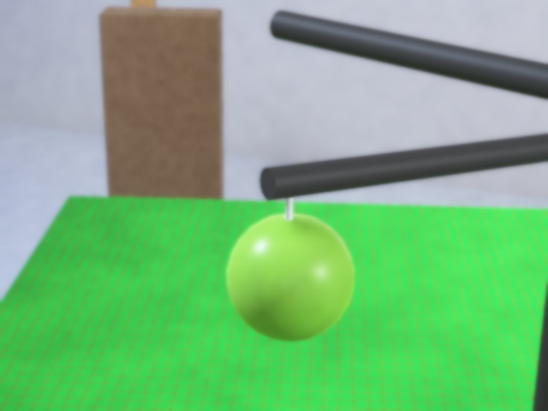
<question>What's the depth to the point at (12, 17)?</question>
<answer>4.041 metres</answer>
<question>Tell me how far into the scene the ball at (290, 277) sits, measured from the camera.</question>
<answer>0.336 metres</answer>
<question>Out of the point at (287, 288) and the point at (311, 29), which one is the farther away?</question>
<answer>The point at (311, 29)</answer>
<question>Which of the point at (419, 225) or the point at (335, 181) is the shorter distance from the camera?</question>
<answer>The point at (335, 181)</answer>
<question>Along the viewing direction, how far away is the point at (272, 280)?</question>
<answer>0.337 metres</answer>
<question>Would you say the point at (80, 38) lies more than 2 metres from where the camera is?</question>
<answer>Yes</answer>
